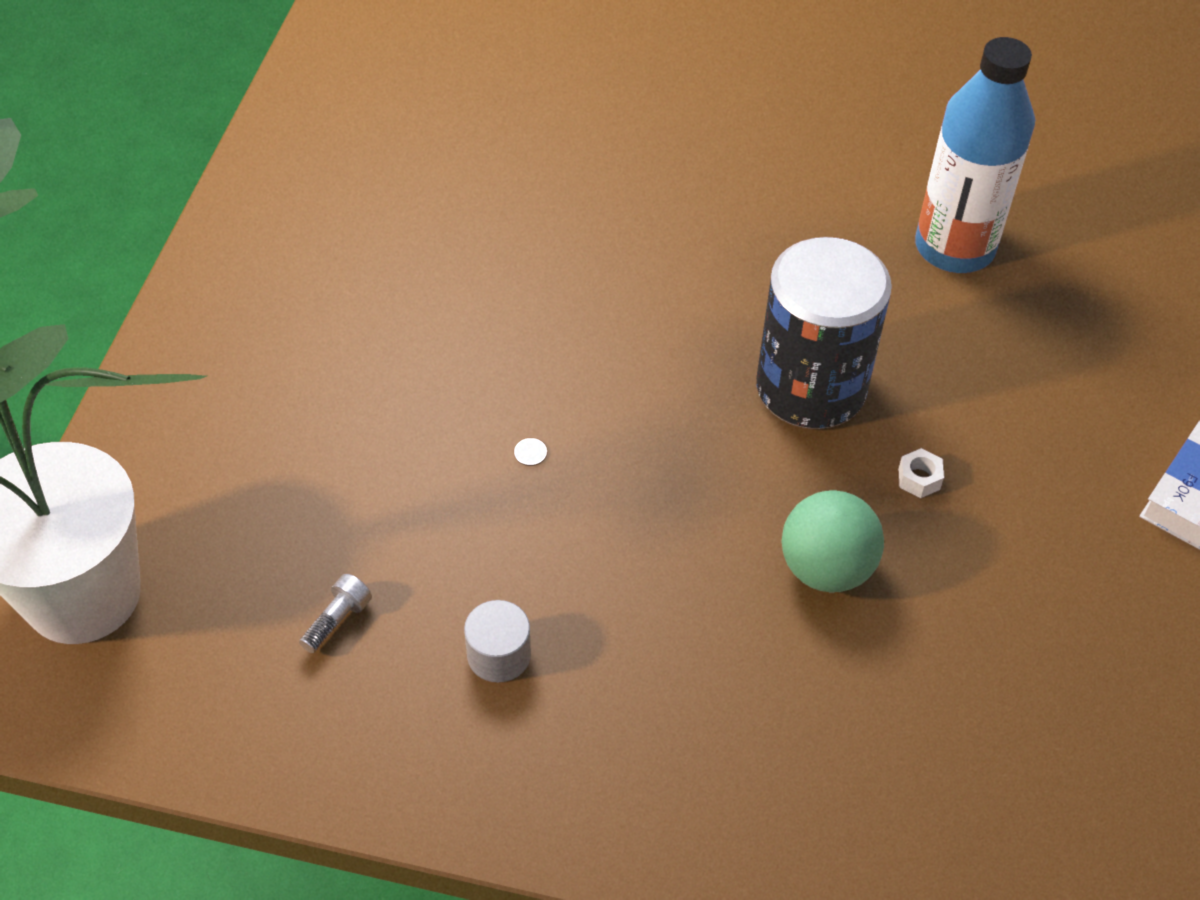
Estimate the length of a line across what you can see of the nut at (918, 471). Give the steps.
Physical size ≈ 2.9 cm
Edge pixels: (900, 462), (941, 483)
Size in pixels = √((941 - 900)² + (483 - 462)²) = 46 px
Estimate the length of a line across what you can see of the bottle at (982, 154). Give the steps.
Physical size ≈ 5.7 cm
Edge pixels: (938, 142), (1022, 166)
Size in pixels = √((1022 - 938)² + (166 - 142)²) = 87 px
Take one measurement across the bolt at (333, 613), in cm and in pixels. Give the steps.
Physical size ≈ 5.1 cm
Edge pixels: (305, 648), (361, 581)
Size in pixels = √((361 - 305)² + (648 - 581)²) = 87 px
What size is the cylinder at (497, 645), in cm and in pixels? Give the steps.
Physical size ≈ 4.7 cm
Edge pixels: (495, 600), (499, 681)
Size in pixels = √((499 - 495)² + (681 - 600)²) = 81 px
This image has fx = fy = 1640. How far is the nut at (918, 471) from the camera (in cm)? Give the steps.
Depth = focal length × physical size / size in pixels = 1640 × 2.9 / 46 = 103.4 cm
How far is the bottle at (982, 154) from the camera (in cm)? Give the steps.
Depth = focal length × physical size / size in pixels = 1640 × 5.7 / 87 = 107.4 cm
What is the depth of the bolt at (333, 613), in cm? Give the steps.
Depth = focal length × physical size / size in pixels = 1640 × 5.1 / 87 = 96.1 cm
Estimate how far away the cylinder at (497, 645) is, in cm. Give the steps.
Depth = focal length × physical size / size in pixels = 1640 × 4.7 / 81 = 95.2 cm
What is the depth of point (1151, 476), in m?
1.054
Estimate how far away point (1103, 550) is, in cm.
102.0
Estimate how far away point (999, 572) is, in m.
1.009
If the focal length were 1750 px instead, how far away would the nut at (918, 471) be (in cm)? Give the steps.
Depth = focal length × physical size / size in pixels = 1750 × 2.9 / 46 = 110.3 cm
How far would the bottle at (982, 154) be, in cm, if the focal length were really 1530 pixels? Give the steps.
Depth = focal length × physical size / size in pixels = 1530 × 5.7 / 87 = 100.2 cm
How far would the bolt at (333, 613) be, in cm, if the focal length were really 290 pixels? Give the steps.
Depth = focal length × physical size / size in pixels = 290 × 5.1 / 87 = 17.0 cm
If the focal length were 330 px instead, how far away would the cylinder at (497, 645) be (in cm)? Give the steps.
Depth = focal length × physical size / size in pixels = 330 × 4.7 / 81 = 19.1 cm
